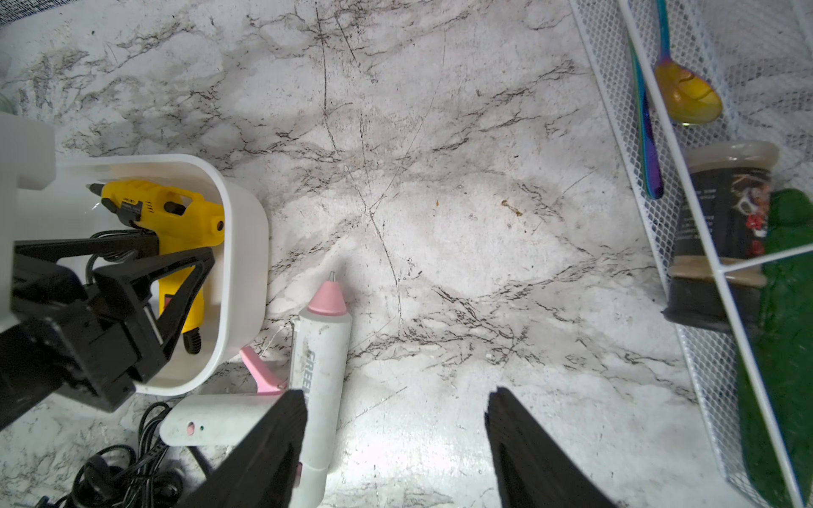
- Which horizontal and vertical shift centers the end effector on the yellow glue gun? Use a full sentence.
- The horizontal and vertical correction to target the yellow glue gun is 172 mm to the left and 0 mm up.
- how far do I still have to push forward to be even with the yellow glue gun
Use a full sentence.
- The yellow glue gun lies ahead of the gripper tips, along the gripper axis, by 152 mm.
